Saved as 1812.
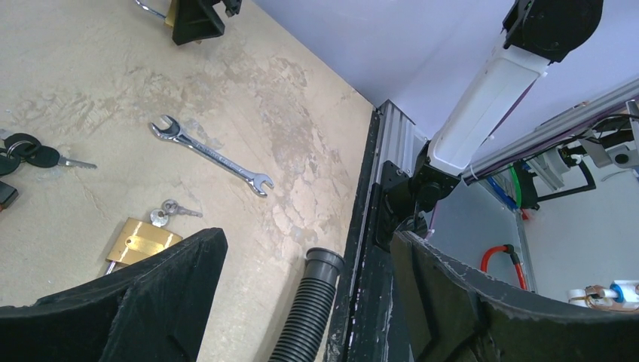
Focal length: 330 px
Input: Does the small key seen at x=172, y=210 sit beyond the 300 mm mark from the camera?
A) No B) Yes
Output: B)
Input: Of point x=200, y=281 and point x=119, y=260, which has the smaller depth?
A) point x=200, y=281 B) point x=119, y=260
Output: A)
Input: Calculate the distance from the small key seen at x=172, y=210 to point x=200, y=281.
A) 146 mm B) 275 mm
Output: B)
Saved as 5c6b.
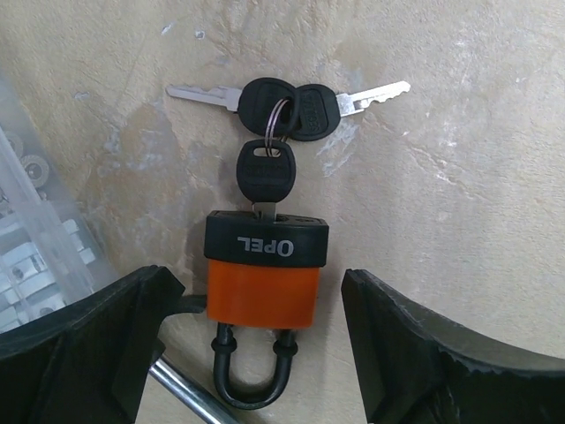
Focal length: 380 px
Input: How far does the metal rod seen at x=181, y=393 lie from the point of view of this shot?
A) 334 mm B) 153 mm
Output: B)
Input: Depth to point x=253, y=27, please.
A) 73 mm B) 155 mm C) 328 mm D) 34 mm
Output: B)
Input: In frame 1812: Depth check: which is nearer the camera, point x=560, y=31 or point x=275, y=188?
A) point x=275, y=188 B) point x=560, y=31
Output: B)
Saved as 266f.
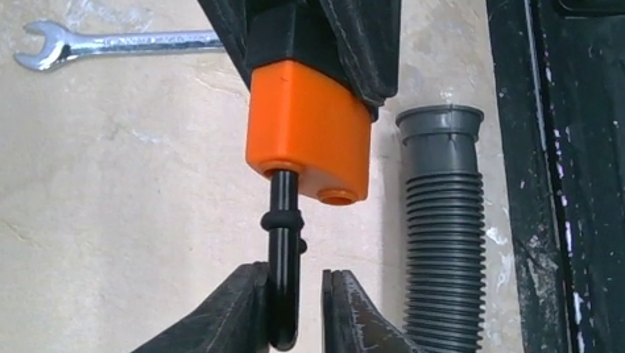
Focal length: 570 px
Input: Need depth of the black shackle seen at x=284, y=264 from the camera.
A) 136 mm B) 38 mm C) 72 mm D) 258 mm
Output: A)
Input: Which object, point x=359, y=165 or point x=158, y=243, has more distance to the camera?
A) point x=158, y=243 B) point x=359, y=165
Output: A)
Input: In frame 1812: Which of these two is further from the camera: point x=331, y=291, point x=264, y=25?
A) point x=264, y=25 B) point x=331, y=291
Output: A)
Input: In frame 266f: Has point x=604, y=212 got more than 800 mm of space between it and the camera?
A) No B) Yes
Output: A)
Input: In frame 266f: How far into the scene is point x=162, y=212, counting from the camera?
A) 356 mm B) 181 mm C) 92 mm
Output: A)
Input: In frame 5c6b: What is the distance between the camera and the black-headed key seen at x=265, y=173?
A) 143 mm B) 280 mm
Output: A)
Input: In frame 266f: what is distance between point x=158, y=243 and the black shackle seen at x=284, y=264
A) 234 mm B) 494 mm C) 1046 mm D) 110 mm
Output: A)
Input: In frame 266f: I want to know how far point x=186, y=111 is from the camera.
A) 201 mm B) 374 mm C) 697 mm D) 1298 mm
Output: B)
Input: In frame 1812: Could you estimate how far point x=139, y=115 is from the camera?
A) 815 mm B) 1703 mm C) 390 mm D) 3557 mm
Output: C)
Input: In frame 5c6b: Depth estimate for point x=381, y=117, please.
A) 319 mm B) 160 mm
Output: B)
